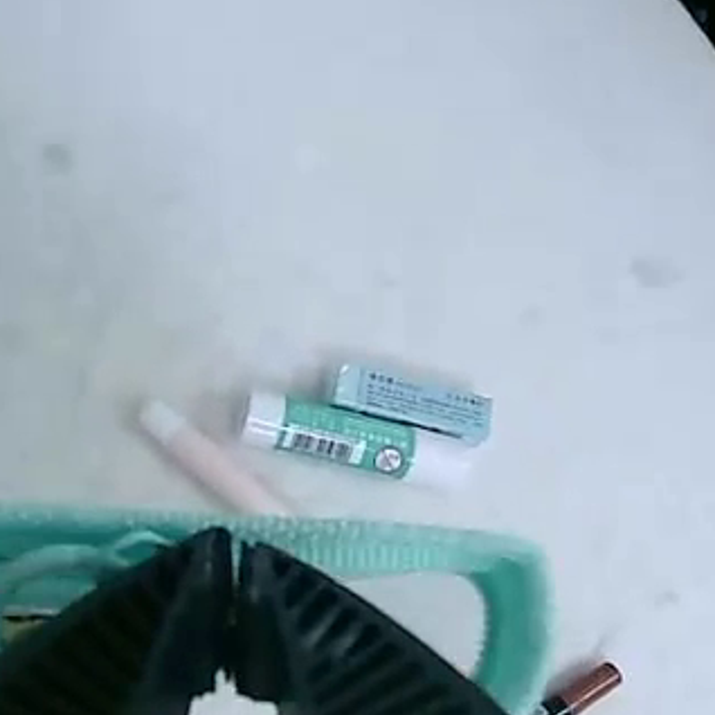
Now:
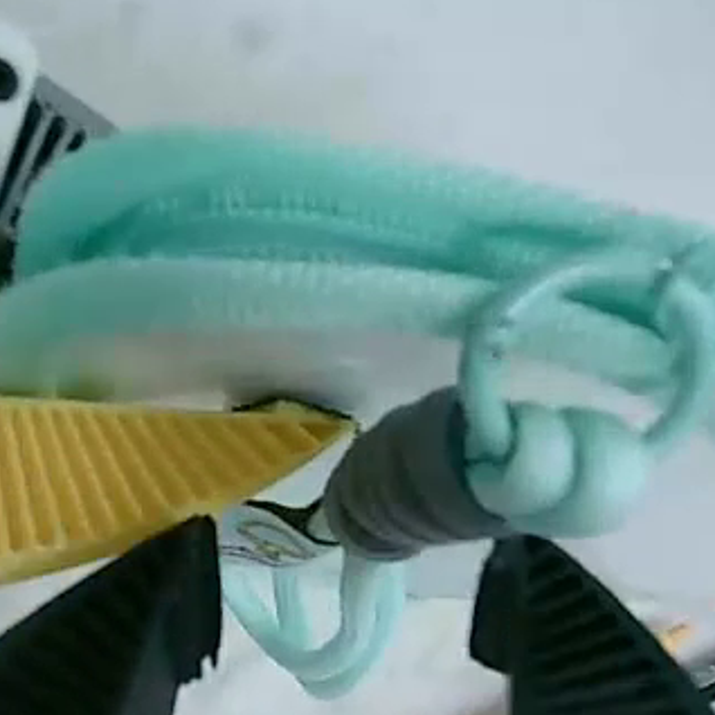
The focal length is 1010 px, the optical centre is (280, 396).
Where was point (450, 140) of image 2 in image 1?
[261, 242]
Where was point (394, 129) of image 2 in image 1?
[207, 238]
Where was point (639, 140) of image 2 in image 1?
[439, 221]
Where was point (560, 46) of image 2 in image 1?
[358, 140]
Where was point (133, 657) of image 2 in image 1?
on the gripper
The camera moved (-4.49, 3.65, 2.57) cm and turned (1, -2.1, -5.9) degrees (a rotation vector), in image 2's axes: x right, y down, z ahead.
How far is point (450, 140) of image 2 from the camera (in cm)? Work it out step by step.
Match in image 1: (261, 242)
Lens distortion: small
Without the rotation = (261, 242) rotated by (-1, 2.1, 5.9) degrees = (313, 261)
Parallax in x = 313 − 450 = -137 px
Pixels from centre = 313 − 280 = 33 px
Depth = (focal length × move right − pixels from centre × move ahead) ÷ parallax = (1010 × (-4.49) − 33 × 2.57) ÷ (-137) = (-4534.9 − 84.81) ÷ (-137) = -4619.71 ÷ (-137) = 33.7 cm
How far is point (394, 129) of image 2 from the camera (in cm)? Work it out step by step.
Match in image 1: (207, 238)
Lens distortion: small
Without the rotation = (207, 238) rotated by (-1, 2.1, 5.9) degrees = (260, 252)
Parallax in x = 260 − 394 = -134 px
Pixels from centre = 260 − 280 = -20 px
Depth = (focal length × move right − pixels from centre × move ahead) ÷ parallax = (1010 × (-4.49) − (-20) × 2.57) ÷ (-134) = (-4534.9 − (-51.4)) ÷ (-134) = -4483.5 ÷ (-134) = 33.5 cm
